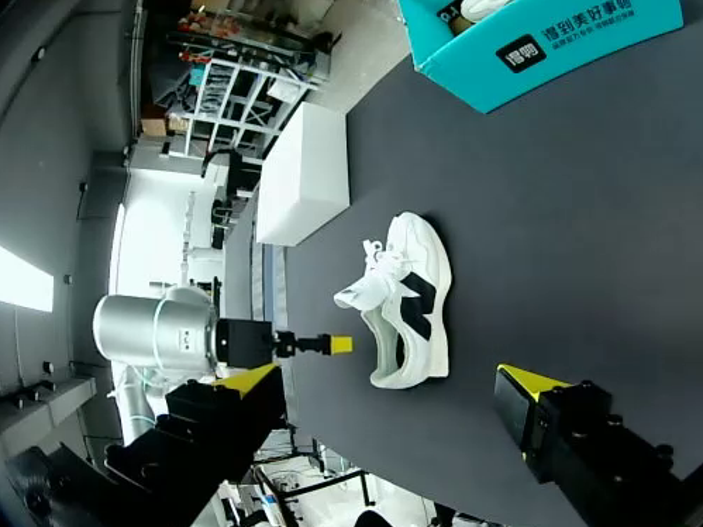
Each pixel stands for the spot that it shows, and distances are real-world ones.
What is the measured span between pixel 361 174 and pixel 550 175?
18.38 inches

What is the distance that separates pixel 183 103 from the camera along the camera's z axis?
10.098ft

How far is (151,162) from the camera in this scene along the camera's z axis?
13.365ft

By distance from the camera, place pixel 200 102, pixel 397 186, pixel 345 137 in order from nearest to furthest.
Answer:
pixel 397 186, pixel 345 137, pixel 200 102

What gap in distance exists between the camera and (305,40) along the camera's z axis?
2970 mm

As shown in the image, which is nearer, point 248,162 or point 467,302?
point 467,302

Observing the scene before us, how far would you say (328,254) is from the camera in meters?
0.819

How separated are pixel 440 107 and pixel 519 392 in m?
0.546

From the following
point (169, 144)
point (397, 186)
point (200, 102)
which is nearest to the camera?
point (397, 186)

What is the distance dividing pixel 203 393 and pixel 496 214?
1.370ft

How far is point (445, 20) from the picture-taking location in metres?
0.445

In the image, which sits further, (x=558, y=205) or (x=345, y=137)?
(x=345, y=137)

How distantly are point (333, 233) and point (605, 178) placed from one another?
656 millimetres

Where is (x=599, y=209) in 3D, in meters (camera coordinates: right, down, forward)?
(0.291, -0.066, 0.256)

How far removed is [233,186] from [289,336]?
11.432 feet

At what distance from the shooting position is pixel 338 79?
2.736m

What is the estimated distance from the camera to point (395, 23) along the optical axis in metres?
1.977

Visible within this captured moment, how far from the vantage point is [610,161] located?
0.238 meters

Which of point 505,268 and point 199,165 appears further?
point 199,165

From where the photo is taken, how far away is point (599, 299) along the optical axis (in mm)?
254

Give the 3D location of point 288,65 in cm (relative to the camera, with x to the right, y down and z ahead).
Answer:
(-80.2, -224.8, 279.9)

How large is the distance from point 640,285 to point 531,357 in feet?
0.569

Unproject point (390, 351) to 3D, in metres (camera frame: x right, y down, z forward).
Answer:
(0.062, 0.144, 0.466)
